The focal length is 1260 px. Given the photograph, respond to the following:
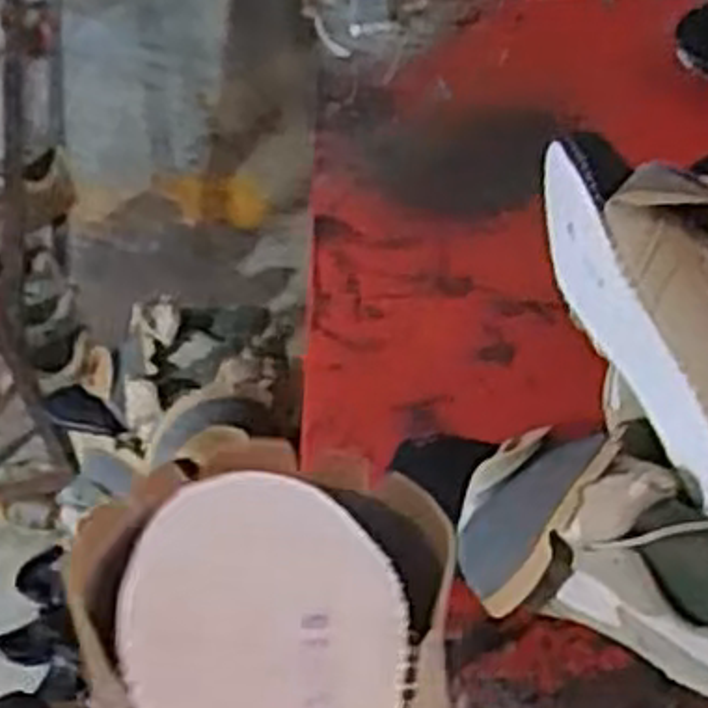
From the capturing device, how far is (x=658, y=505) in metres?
0.660

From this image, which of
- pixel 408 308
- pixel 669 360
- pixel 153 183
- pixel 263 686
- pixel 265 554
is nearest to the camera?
pixel 263 686

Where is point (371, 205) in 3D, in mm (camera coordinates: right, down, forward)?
(16, -118, 1035)

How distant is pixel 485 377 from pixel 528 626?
0.700 ft

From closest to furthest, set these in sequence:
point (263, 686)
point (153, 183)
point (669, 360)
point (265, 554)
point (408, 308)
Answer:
1. point (263, 686)
2. point (265, 554)
3. point (669, 360)
4. point (408, 308)
5. point (153, 183)

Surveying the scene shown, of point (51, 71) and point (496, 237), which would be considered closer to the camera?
point (496, 237)

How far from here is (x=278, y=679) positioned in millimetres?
363

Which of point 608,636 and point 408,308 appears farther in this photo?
point 408,308

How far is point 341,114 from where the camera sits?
1.110 m

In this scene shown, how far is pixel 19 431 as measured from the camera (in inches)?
62.65

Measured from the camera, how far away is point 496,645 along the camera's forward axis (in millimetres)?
756

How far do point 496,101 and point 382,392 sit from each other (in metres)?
0.331

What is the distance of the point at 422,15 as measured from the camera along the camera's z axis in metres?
1.187

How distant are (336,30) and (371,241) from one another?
0.256m

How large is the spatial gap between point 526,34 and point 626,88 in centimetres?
11.9

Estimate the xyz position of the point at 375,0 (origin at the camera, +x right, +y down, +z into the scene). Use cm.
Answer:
(2.2, -31.7, 118.6)

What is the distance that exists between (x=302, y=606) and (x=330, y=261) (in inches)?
24.91

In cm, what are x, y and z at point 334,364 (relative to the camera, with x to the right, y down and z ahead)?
(-1.4, 0.8, 92.9)

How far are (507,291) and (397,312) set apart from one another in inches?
3.32

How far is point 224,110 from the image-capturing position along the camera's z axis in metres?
2.585

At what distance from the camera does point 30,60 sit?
236.4 cm

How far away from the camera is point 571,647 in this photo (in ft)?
2.442
